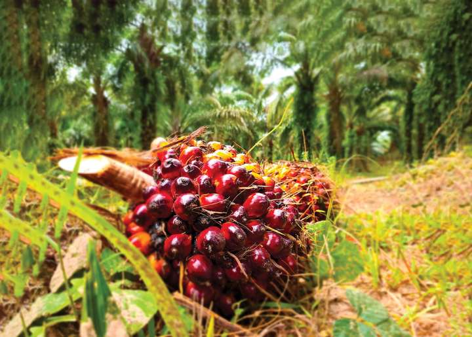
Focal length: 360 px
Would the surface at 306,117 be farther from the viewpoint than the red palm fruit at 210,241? yes
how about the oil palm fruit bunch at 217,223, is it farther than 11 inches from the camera yes
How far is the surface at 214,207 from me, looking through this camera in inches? 20.4 inches
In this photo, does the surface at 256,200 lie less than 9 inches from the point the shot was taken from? no
